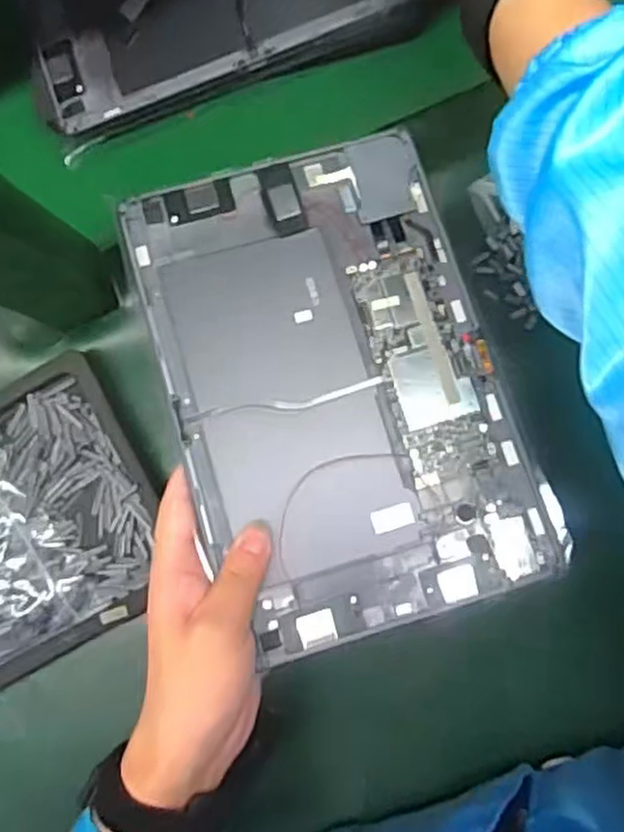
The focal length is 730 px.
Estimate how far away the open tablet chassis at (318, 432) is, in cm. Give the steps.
Edge pixels: (263, 164), (409, 622)
Actual size ≈ 25.0 cm
Size in the image = √((409 - 263)² + (622 - 164)²) = 481 px
Depth = focal length · actual size / size in the image = 730 · 25.0 / 481 = 37.9 cm
